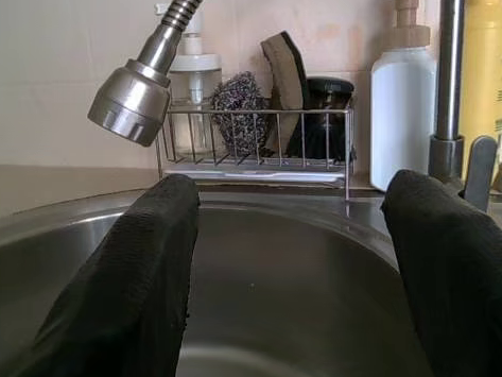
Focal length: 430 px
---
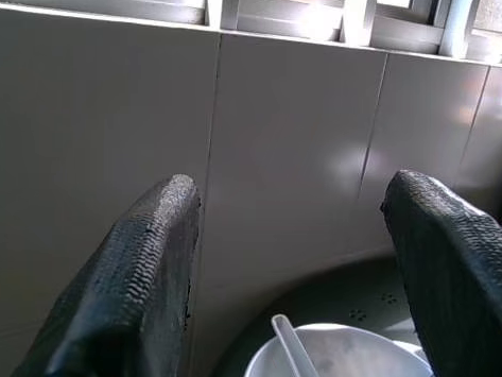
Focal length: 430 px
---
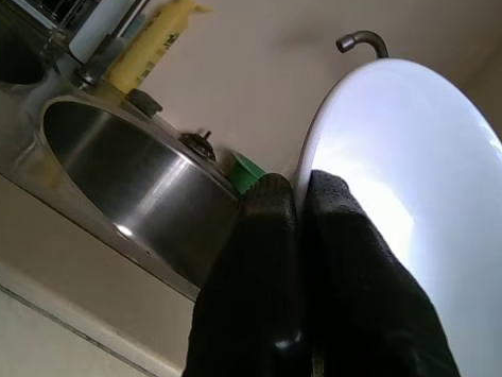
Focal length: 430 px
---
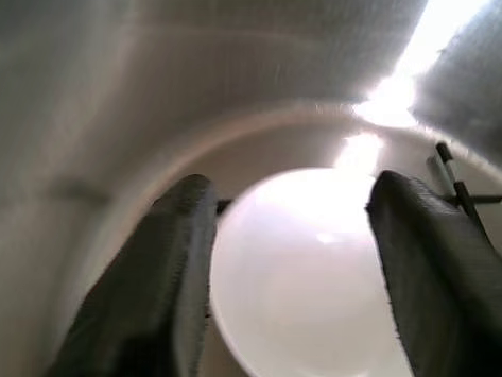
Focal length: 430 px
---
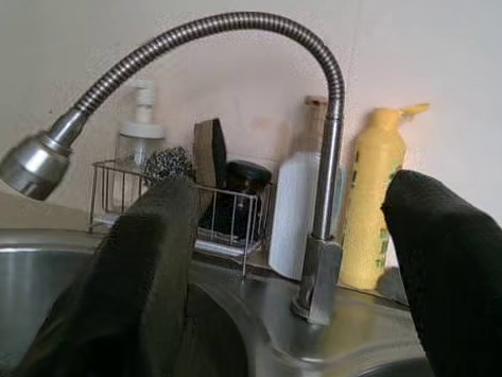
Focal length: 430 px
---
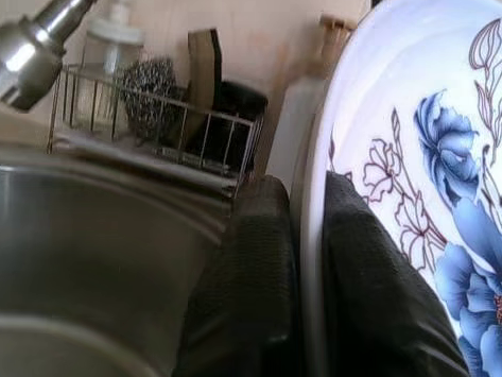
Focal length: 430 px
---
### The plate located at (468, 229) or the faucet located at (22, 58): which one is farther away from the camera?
The faucet.

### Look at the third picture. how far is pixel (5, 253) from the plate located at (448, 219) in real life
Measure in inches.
Around 7.9 inches.

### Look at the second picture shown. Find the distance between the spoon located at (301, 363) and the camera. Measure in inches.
Around 11.0 inches.

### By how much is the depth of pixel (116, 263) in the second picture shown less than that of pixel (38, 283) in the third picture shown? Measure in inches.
5.5 inches.

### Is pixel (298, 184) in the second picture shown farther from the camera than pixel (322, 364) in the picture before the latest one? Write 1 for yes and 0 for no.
1

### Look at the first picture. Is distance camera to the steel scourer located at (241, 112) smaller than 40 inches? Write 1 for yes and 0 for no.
1

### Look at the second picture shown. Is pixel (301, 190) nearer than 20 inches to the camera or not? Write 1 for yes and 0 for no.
1

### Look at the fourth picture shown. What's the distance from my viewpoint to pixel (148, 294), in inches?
Around 2.4 inches.

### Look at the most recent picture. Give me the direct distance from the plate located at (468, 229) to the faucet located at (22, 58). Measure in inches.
Around 8.4 inches.

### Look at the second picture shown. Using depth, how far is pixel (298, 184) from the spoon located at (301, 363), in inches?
Around 7.3 inches.

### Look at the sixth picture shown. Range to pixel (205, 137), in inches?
Around 15.6 inches.

